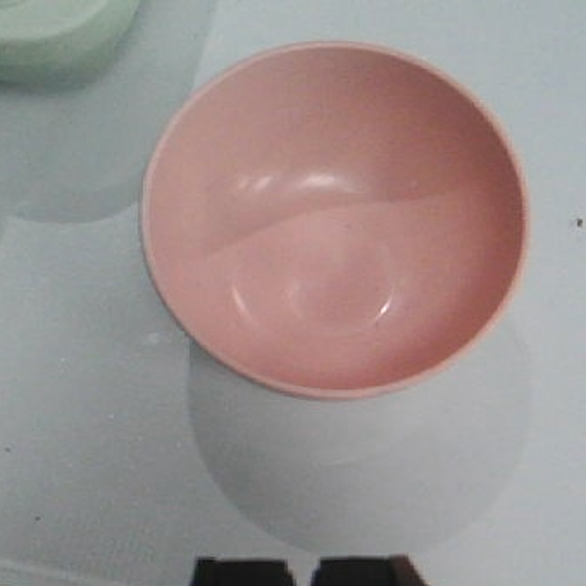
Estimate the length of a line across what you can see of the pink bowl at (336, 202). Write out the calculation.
Physical span ≈ 13.4 cm
Opposite edges: (142, 220), (524, 220)
Span in pixels = 524 - 142 = 382 px
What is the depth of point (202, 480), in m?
0.33
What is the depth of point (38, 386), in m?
0.34
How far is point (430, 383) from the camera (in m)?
0.34
